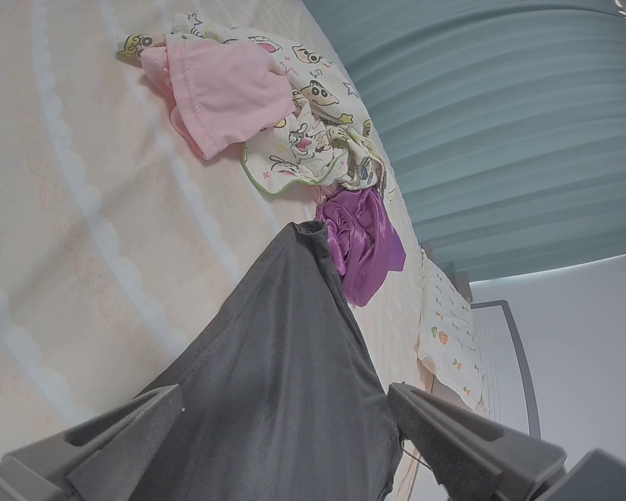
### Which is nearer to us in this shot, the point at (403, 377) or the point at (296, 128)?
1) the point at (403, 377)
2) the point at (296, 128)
2) the point at (296, 128)

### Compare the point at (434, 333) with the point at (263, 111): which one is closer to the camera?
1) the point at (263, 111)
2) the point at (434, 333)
1) the point at (263, 111)

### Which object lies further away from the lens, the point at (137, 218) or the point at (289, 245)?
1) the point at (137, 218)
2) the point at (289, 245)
2) the point at (289, 245)

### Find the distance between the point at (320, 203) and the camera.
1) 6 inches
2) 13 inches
2) 13 inches

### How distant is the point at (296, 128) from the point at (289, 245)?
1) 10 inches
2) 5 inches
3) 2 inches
2) 5 inches

